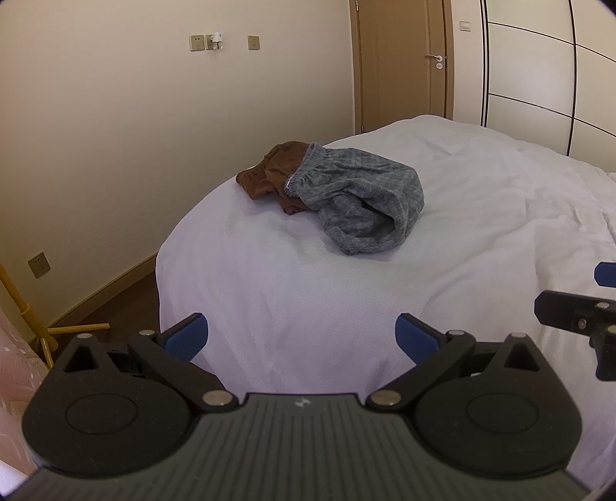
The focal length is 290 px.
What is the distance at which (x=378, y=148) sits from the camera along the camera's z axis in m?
0.81

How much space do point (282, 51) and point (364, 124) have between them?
3.688 feet

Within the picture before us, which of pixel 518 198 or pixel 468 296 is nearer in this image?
pixel 468 296

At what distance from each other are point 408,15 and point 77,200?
8.331ft

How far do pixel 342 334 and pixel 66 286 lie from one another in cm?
126.5

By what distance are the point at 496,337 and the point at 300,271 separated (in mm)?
245

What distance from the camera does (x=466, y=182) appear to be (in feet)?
1.98

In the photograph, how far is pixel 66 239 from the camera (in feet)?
3.03

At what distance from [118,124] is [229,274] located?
3.422 feet

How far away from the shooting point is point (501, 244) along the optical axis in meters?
0.37

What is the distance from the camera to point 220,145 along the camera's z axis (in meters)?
1.46

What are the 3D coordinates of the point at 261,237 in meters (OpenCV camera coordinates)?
(-0.061, -0.019, 0.432)

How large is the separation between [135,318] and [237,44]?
1484 millimetres

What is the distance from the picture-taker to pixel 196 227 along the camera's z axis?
51.0cm

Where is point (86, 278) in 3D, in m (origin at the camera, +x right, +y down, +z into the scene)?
(-0.973, 0.127, 1.049)

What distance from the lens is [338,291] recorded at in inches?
13.06

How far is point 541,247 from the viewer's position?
1.200 feet

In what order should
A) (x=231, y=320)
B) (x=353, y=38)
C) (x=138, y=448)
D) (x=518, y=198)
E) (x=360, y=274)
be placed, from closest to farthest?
(x=138, y=448) → (x=360, y=274) → (x=231, y=320) → (x=518, y=198) → (x=353, y=38)

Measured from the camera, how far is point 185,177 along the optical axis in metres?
1.36

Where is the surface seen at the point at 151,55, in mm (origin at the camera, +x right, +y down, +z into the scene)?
(-675, -866, 954)

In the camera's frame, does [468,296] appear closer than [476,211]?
Yes

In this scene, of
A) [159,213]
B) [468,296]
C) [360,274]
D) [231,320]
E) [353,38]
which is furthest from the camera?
[353,38]

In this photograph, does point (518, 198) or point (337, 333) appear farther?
point (518, 198)
